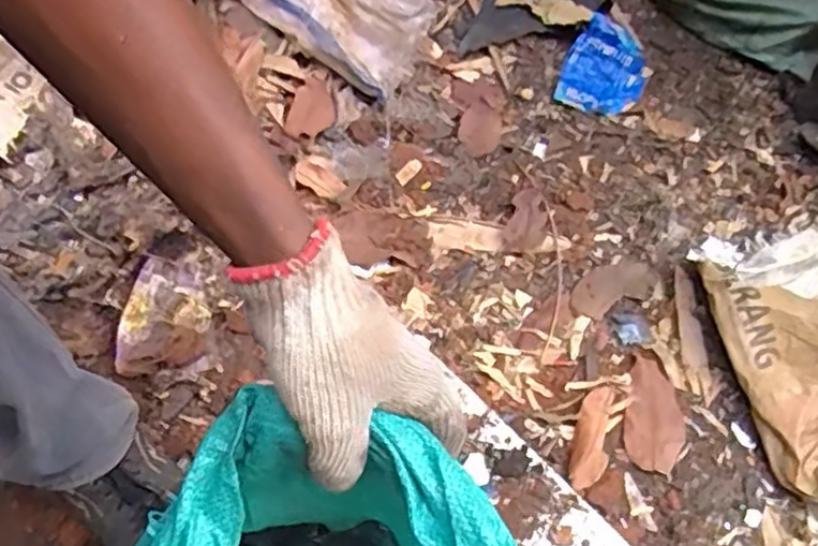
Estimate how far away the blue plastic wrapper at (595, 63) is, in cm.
112.0
